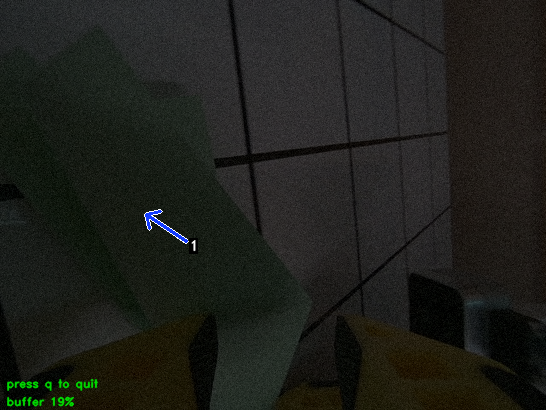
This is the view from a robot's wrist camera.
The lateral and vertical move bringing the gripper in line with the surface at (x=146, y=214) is four centimetres left and three centimetres up.
